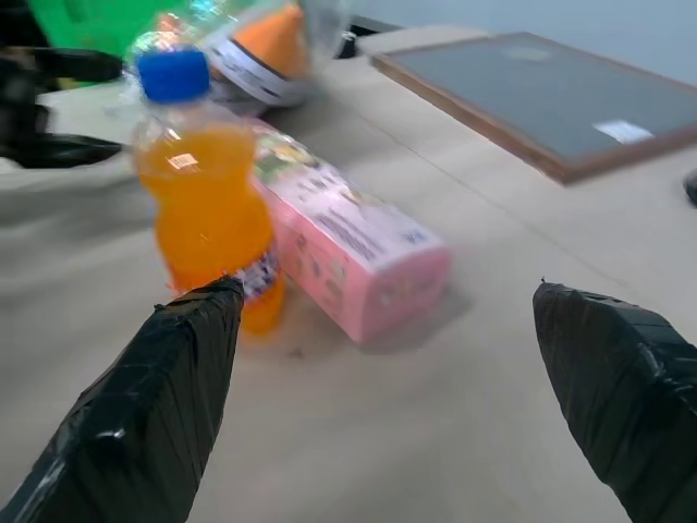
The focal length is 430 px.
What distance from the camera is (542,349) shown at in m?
0.10

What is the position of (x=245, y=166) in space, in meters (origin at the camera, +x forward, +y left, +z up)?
(0.198, 0.045, 0.044)

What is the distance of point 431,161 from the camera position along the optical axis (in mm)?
410

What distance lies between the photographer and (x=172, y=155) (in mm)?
191

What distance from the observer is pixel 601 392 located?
0.244ft

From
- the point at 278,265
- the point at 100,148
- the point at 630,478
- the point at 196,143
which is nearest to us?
the point at 630,478

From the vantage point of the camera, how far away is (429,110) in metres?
0.50

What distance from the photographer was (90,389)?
0.06 m

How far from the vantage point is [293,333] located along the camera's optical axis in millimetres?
258

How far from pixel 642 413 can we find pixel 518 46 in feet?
2.28

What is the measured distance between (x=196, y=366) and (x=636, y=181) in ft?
1.37

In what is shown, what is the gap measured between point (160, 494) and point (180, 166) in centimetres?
15.8

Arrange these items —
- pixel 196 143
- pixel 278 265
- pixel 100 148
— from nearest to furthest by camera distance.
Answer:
pixel 196 143
pixel 278 265
pixel 100 148

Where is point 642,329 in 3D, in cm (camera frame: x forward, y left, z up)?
(7.0, -4.9, -1.1)

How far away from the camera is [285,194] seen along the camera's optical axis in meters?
0.29

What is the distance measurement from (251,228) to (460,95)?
37.1 cm

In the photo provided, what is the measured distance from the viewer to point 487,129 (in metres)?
0.44

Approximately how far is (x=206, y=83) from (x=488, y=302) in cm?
20.0

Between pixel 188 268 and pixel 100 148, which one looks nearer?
pixel 188 268

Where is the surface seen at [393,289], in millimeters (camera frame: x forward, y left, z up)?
(239, -27, -16)

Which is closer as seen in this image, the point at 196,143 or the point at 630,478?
the point at 630,478

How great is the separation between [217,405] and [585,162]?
392mm

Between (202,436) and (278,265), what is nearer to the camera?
(202,436)
